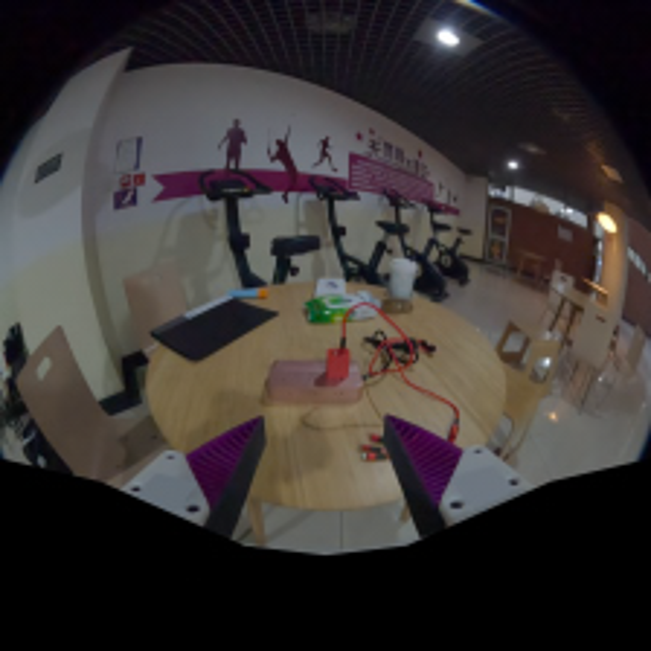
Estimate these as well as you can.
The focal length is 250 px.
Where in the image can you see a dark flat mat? <210, 326>
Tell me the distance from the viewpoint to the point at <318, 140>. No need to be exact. Around 221 cm
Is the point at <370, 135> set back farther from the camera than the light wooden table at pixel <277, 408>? Yes
